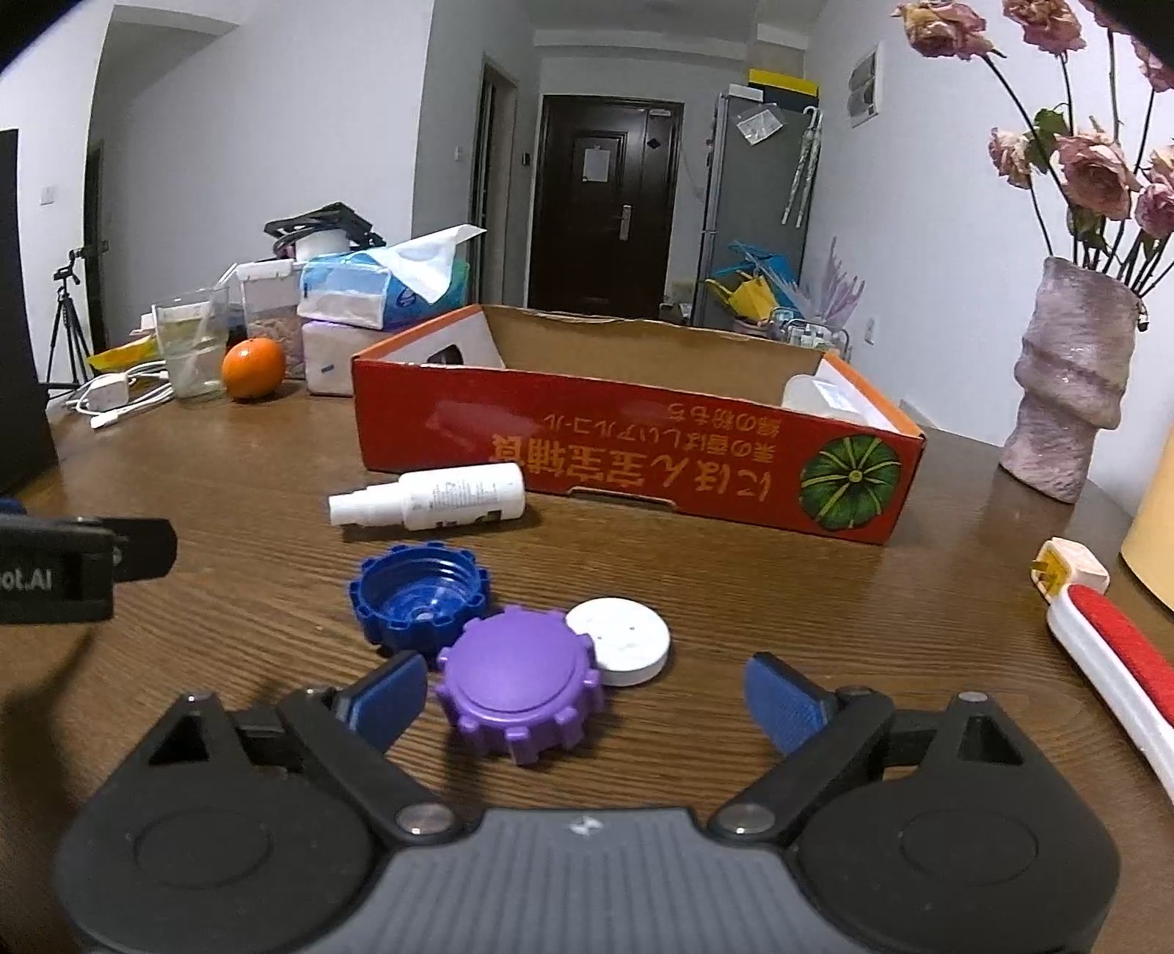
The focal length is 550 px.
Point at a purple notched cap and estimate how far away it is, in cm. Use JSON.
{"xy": [522, 685], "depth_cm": 15.9}
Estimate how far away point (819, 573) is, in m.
0.267
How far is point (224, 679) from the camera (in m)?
0.169
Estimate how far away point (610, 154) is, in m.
3.781
